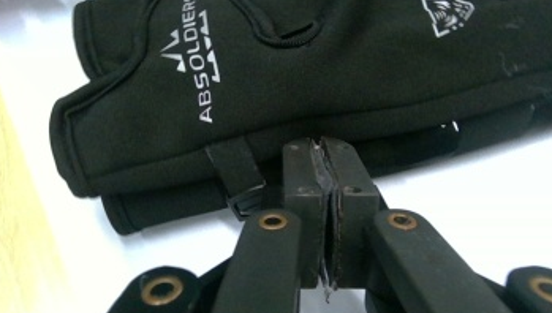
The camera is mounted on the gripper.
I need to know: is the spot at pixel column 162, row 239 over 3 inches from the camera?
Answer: Yep
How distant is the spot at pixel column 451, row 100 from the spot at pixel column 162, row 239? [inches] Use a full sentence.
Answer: The spot at pixel column 162, row 239 and the spot at pixel column 451, row 100 are 4.2 inches apart.
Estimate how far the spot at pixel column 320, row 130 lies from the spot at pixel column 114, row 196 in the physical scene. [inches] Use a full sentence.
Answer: The 3D distance between the spot at pixel column 114, row 196 and the spot at pixel column 320, row 130 comes to 2.7 inches.
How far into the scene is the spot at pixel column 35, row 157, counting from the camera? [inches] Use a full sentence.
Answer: The distance from the camera to the spot at pixel column 35, row 157 is 6.4 inches.
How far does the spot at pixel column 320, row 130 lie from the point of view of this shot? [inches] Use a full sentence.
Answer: The scene depth at the spot at pixel column 320, row 130 is 4.2 inches.
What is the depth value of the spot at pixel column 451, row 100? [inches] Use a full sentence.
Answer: The camera is separated from the spot at pixel column 451, row 100 by 4.2 inches.
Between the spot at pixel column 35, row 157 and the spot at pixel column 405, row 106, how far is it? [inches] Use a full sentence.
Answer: In the real scene, the spot at pixel column 405, row 106 and the spot at pixel column 35, row 157 are separated by 6.5 inches, point to point.
